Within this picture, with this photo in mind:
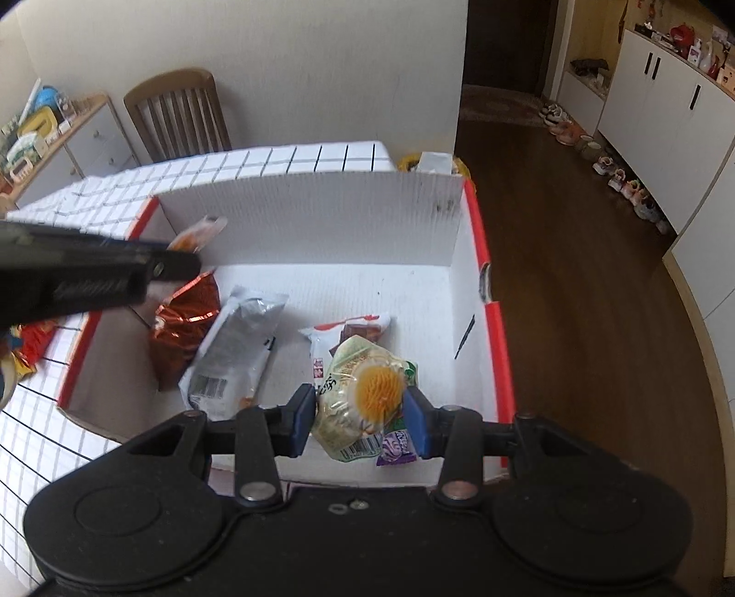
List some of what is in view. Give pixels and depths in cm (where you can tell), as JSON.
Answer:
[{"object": "wooden chair", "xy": [179, 115], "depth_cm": 94.7}, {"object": "silver packet", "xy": [239, 340], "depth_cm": 25.7}, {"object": "wooden floor", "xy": [597, 299], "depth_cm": 114.8}, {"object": "red foil bag", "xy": [189, 322], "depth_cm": 25.2}, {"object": "small purple packet", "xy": [396, 448]}]

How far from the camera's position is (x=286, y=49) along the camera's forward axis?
0.812m

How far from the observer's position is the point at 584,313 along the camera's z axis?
3.666 feet

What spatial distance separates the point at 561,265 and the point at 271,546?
1.494m

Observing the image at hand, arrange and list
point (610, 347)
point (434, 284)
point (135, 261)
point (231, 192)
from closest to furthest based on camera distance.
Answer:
point (135, 261) < point (231, 192) < point (434, 284) < point (610, 347)

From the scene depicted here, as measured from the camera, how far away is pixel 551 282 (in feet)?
3.940

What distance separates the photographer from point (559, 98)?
1.940 meters

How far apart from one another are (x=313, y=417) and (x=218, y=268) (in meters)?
0.268

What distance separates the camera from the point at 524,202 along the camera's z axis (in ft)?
4.785

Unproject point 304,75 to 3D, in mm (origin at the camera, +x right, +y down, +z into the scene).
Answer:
(-181, -766, 897)

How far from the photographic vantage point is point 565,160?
1673mm

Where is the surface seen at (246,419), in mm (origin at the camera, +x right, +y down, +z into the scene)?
(-31, 29, 87)

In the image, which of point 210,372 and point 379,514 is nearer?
point 379,514

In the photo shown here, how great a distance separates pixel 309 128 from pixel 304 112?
0.218 ft

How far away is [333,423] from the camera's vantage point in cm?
12.4

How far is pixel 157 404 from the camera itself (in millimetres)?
259

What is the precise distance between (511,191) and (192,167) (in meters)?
1.504

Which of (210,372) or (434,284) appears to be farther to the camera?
(434,284)
